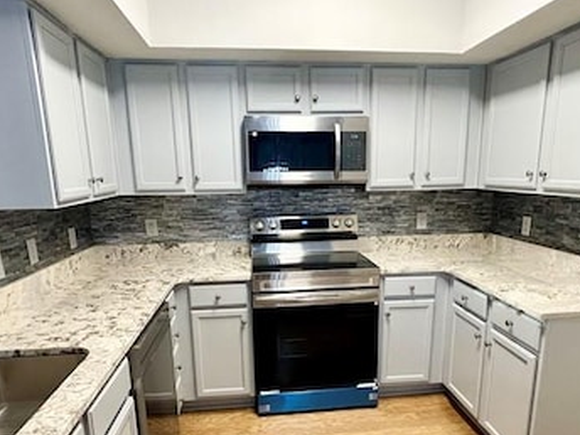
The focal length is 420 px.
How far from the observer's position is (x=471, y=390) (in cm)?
241

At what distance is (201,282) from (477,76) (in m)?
2.32

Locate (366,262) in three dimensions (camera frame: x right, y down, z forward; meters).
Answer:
(0.53, 0.32, 2.81)

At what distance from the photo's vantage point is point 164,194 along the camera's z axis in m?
3.05

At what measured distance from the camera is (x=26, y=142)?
6.01ft

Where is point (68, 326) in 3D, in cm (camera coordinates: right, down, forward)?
(-91, 46, 173)

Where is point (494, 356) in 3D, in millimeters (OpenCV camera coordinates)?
(1132, 776, 2176)

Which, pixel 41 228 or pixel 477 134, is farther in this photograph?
pixel 477 134

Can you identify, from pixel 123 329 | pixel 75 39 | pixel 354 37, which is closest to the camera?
pixel 123 329

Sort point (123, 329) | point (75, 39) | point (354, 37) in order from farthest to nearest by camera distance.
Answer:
point (354, 37) > point (75, 39) > point (123, 329)

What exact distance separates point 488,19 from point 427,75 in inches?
22.1

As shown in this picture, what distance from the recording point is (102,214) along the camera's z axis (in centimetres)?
311

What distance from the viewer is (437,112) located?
119 inches

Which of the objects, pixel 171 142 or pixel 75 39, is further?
pixel 171 142

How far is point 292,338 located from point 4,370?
154 cm

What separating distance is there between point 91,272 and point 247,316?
1125 millimetres

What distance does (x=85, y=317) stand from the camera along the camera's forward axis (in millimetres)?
1834

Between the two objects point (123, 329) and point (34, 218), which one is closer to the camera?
point (123, 329)

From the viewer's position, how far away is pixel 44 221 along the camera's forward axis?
2.43 meters

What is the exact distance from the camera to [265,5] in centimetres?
264

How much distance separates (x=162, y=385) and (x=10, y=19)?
1.62 metres

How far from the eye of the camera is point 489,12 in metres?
2.46

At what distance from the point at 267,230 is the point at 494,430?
194 cm
